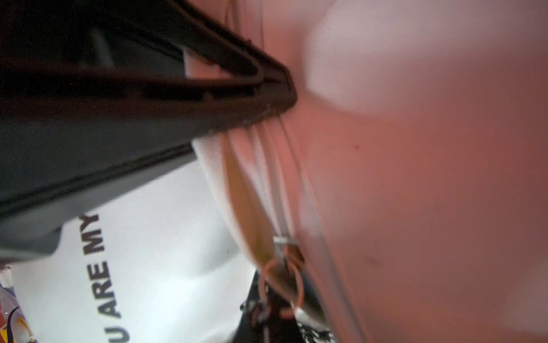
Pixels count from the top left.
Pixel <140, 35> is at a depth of 2.3 in.
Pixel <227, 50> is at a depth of 2.8 in.
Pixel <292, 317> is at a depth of 2.5 in.
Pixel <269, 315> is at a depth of 2.6 in.
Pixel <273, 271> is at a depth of 3.4 in.
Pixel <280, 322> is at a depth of 2.5 in.
